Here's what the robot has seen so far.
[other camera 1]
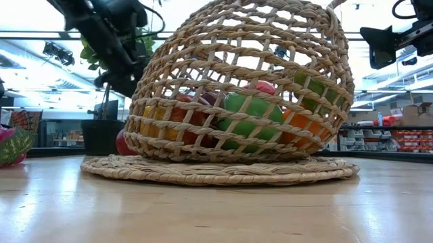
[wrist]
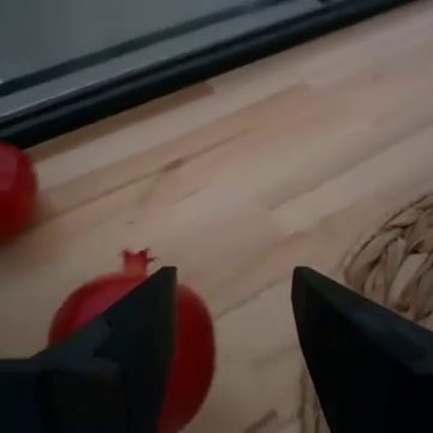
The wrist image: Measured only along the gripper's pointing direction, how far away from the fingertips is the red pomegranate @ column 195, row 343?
The red pomegranate @ column 195, row 343: 4 cm.
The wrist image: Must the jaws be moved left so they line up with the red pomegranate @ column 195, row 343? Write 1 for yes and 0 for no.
1
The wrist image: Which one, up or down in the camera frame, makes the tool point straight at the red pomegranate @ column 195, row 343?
Move down in the image.
